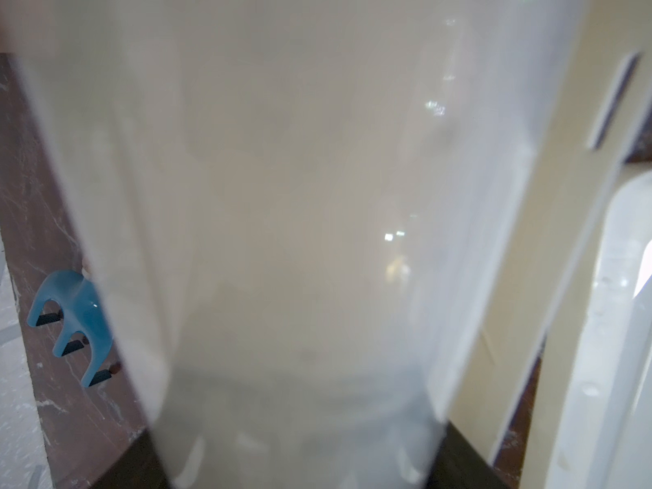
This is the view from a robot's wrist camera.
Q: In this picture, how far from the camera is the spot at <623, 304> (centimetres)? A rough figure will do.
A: 10 centimetres
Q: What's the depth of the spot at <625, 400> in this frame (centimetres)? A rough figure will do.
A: 12 centimetres
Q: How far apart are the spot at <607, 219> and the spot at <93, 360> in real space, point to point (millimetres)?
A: 284 millimetres
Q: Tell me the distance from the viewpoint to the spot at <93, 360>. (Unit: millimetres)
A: 188 millimetres
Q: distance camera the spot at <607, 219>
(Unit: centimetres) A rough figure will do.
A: 8 centimetres
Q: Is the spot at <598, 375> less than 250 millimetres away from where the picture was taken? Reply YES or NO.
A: YES
